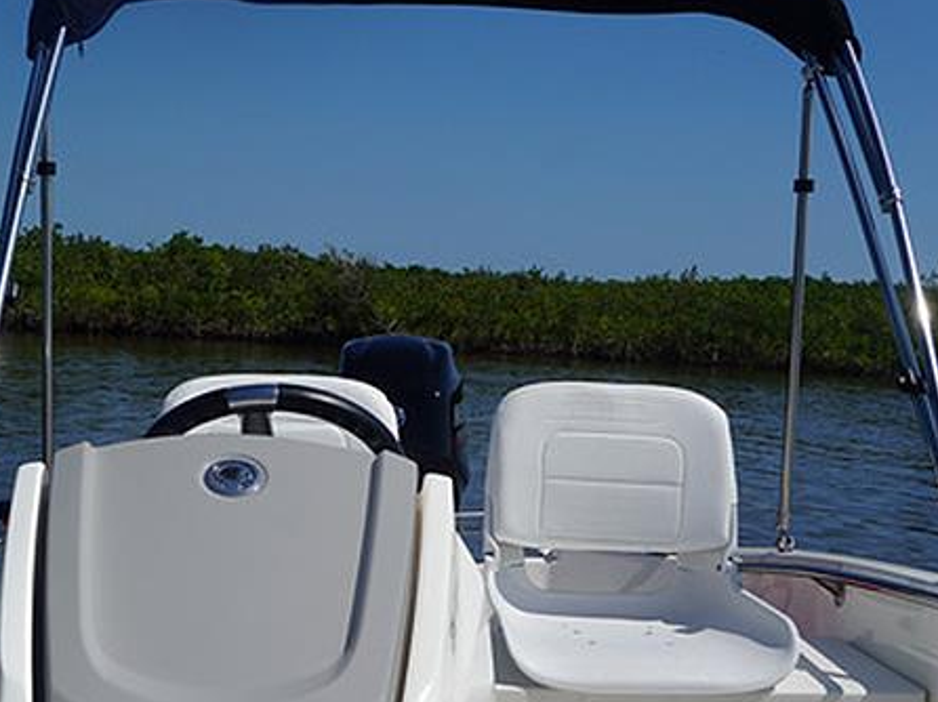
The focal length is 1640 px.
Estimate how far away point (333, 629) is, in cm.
155.6
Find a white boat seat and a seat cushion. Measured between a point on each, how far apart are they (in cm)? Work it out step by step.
White boat seat: at (621, 543), depth ~ 301.8 cm
Seat cushion: at (642, 633), depth ~ 280.0 cm
Offset across the image ~ 14.5 cm
Depth offset = 301.8 - 280.0 = 21.8 cm
Straight-line distance = sqrt(offset across the image**2 + depth offset**2) = sqrt(14.5**2 + 21.8**2) = 26.2 cm
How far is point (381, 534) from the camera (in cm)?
162.8
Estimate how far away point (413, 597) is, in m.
1.61
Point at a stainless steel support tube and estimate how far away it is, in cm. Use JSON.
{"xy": [1, 278], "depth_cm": 248.9}
